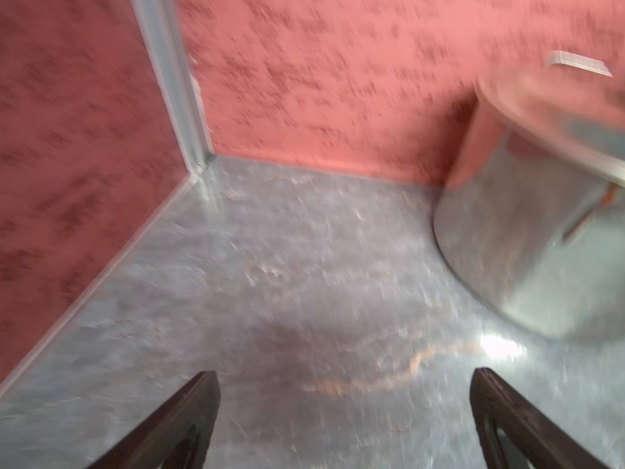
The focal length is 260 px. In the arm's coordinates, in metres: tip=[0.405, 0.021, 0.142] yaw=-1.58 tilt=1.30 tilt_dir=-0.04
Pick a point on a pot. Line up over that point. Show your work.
Pot: at (561, 243)
Spot straight below the gripper: (324, 458)
Gap right in the picture ≈ 0.173 m
Gap up in the picture ≈ 0.111 m
Picture right, in the arm's axes = (cos(yaw), sin(yaw)) = (cos(-1.58), sin(-1.58)) = (-0.009, -1.000)
Picture up, in the arm's axes = (-sin(yaw), cos(yaw)) = (1.000, -0.009)
Move = gap right * picture right + gap up * picture up = 0.173 * (-0.009, -1.000) + 0.111 * (1.000, -0.009) = (0.109, -0.174) m
Goal = tip + move = (0.405, 0.021) + (0.109, -0.174) = (0.514, -0.153) m
Length of the move = sqrt(0.109^2 + (-0.174)^2) = 0.205 m
Lined up already (within 0.02 m)? 0.205 >= 0.02, so no
